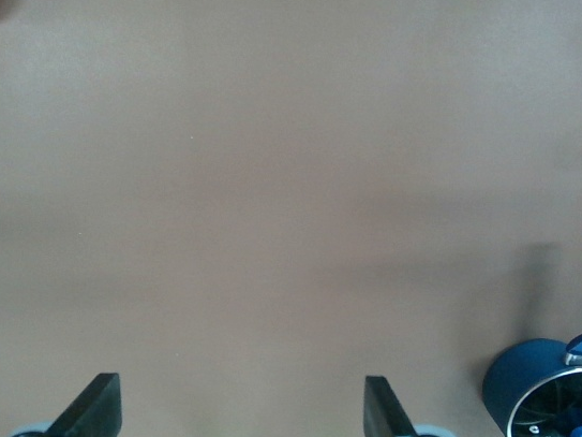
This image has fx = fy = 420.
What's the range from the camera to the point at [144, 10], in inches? 18.9 in
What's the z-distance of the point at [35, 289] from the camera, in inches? 22.2 in
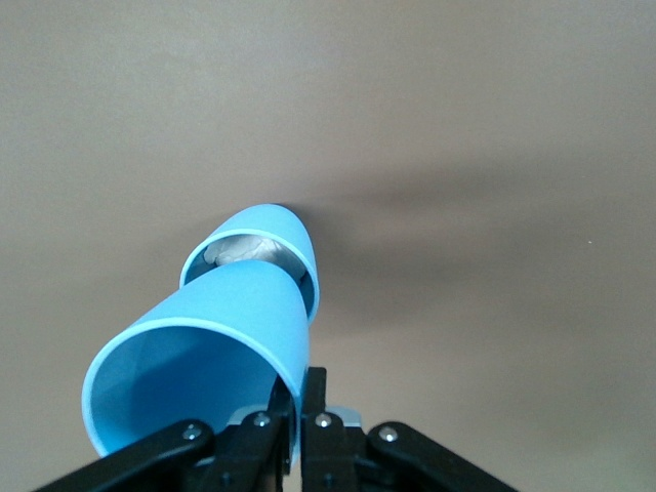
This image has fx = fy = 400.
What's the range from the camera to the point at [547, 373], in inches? 14.6 in
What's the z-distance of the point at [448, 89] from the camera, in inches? 11.5 in
